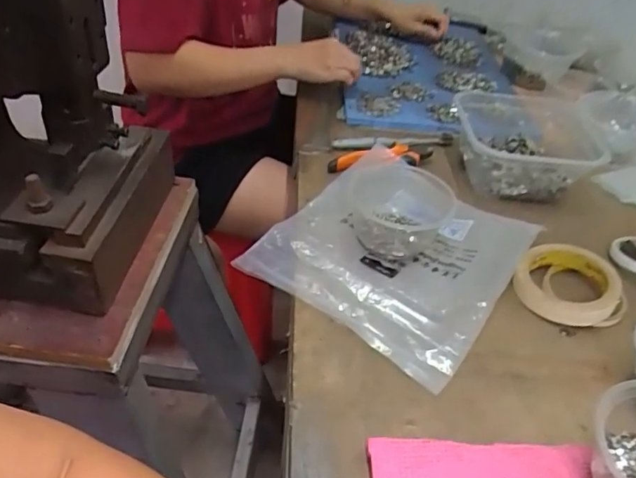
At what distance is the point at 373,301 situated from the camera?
1.681 feet

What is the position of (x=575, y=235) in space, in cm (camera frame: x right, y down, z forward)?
(32.3, -0.4, 65.9)

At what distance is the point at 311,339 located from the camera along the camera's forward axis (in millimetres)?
473

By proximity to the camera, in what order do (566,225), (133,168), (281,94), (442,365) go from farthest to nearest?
(281,94)
(566,225)
(133,168)
(442,365)

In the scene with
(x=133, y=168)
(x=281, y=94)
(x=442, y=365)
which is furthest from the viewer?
(x=281, y=94)

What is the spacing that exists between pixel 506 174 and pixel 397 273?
228 millimetres

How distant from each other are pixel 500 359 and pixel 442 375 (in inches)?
2.42

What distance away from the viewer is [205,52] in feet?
2.368

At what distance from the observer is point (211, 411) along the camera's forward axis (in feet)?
3.716

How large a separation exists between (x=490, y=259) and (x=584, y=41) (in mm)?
688

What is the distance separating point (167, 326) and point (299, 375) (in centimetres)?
85.6

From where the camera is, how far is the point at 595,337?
511 mm

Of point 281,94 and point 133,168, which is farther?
point 281,94

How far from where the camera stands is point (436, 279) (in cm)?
54.4

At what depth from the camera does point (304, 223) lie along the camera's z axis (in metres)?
0.587

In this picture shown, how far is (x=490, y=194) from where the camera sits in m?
0.669

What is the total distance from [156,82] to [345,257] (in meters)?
0.454

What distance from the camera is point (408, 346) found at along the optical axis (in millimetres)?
471

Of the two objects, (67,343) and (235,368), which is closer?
(67,343)

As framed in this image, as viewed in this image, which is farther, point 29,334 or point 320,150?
point 320,150

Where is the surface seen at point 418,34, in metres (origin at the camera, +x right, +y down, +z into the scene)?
(0.195, -0.395, 1.019)

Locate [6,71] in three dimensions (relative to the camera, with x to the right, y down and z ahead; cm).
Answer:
(-23.5, -12.6, 39.7)

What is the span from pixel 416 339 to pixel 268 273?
0.156 meters
